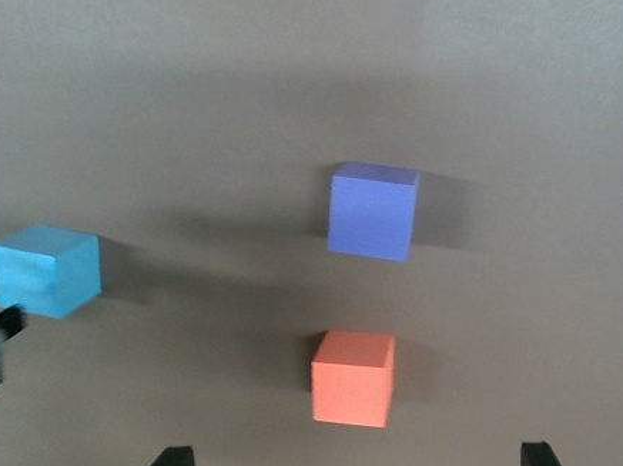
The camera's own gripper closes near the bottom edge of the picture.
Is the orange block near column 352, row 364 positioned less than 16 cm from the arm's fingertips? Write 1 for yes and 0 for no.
0
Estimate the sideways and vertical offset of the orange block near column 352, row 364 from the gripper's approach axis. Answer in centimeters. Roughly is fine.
2 cm to the left; 7 cm down
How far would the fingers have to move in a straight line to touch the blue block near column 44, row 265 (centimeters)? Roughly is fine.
42 cm
